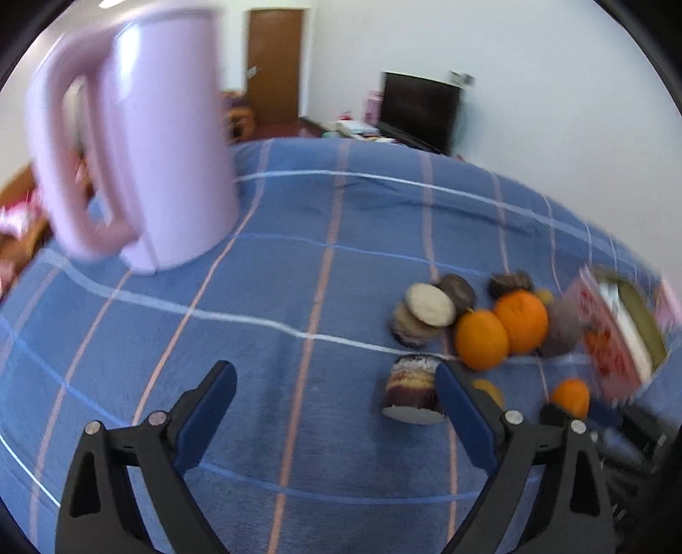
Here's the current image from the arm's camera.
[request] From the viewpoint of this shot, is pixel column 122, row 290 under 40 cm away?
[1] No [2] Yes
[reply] [2] Yes
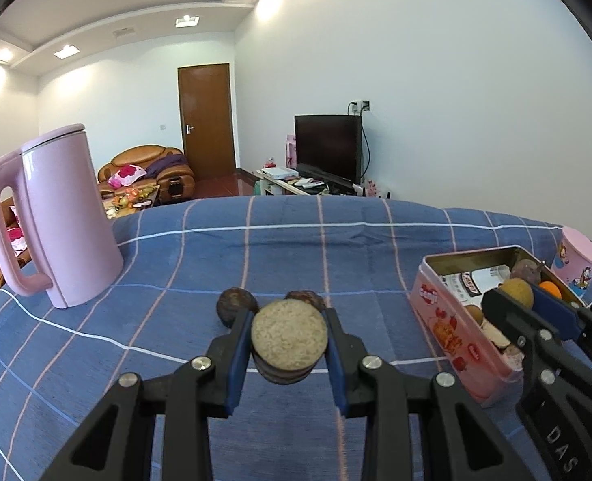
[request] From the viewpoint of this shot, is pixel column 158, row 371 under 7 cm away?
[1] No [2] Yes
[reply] [1] No
